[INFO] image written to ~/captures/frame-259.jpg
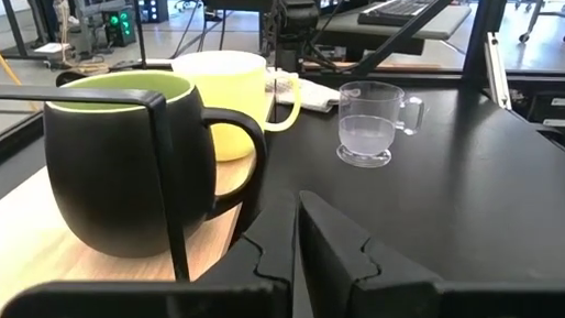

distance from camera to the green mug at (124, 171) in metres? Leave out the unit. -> 0.197
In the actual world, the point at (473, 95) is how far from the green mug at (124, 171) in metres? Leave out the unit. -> 0.668
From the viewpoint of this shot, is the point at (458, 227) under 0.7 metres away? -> Yep.
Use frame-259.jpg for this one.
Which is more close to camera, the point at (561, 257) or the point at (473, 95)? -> point at (561, 257)
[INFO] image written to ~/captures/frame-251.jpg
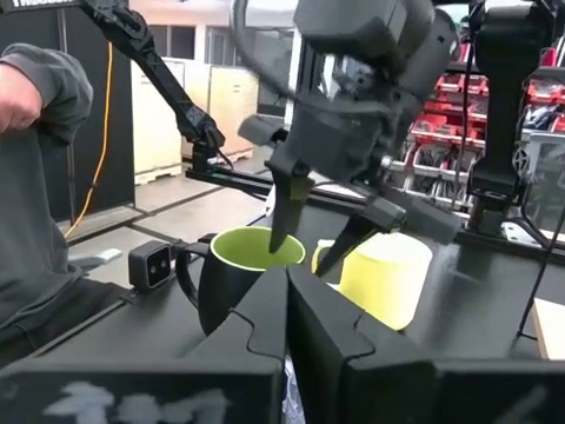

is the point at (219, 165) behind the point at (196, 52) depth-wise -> Nope.
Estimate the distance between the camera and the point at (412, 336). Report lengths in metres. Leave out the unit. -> 0.407
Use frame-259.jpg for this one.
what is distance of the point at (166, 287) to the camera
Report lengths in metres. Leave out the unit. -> 0.035
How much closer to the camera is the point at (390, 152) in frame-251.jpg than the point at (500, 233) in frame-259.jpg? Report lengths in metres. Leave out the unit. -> 0.056
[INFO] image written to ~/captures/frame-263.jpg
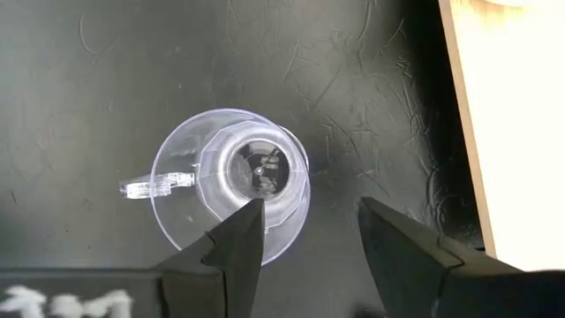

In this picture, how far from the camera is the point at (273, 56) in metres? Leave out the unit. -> 0.191
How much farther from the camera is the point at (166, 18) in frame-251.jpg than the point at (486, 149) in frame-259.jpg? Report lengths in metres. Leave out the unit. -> 3.572
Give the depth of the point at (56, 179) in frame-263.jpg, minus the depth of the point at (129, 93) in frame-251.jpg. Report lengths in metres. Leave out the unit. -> -2.192
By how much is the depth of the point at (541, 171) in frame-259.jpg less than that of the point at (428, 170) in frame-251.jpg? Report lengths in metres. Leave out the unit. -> 1.681
